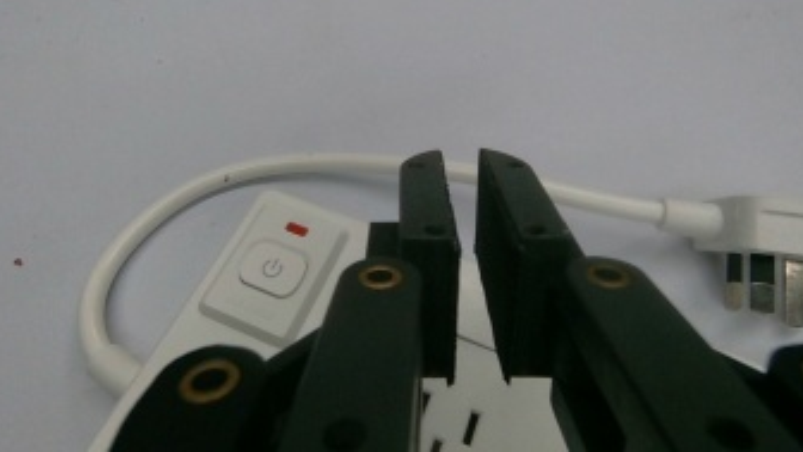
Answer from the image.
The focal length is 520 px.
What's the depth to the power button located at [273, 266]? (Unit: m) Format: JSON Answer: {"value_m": 0.15}
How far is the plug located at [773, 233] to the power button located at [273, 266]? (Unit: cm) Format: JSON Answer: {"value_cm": 14}
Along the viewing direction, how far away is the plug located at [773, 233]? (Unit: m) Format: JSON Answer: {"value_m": 0.15}
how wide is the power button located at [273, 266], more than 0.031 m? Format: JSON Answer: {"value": false}
